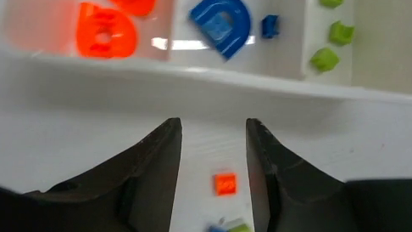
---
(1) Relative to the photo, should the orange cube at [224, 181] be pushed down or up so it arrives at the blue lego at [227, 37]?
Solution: up
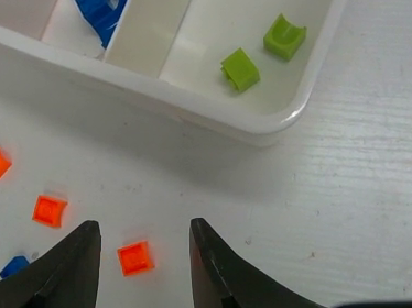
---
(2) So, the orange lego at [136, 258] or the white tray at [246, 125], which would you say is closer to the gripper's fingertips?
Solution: white tray
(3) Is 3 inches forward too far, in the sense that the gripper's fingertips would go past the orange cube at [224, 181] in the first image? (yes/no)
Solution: yes
